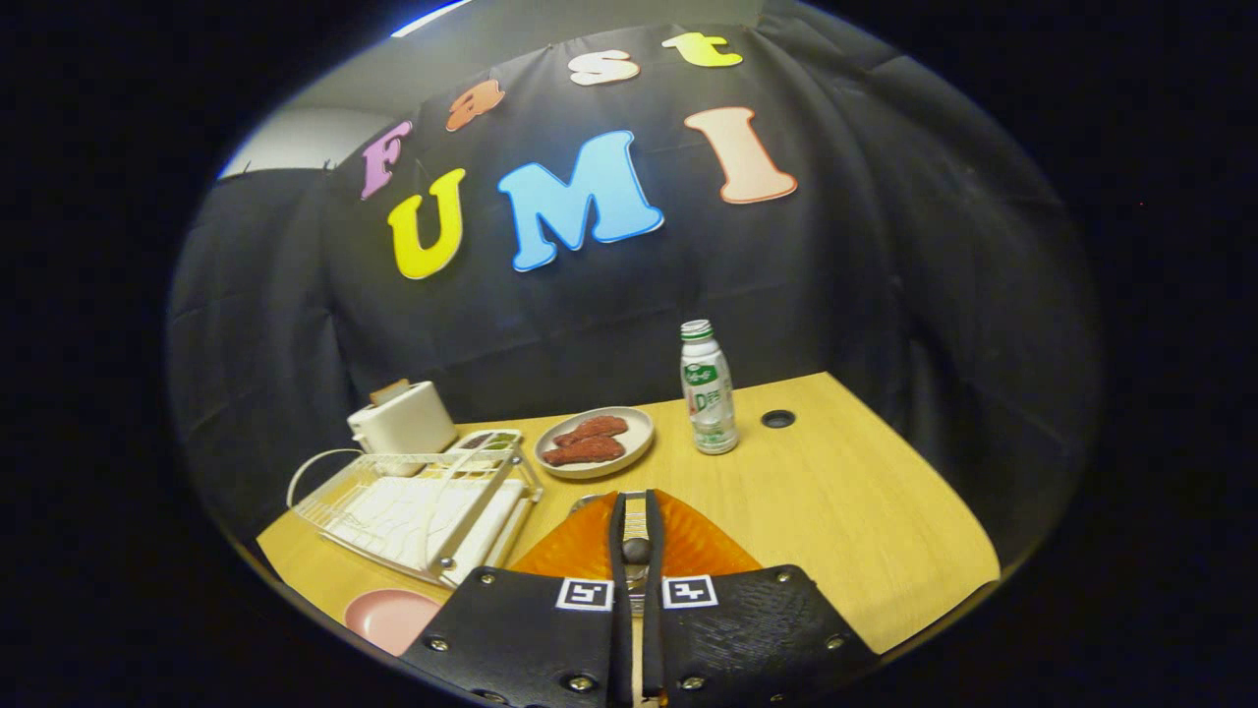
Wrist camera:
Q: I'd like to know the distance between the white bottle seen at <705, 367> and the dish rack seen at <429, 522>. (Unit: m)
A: 0.444
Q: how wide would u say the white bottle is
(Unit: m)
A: 0.058
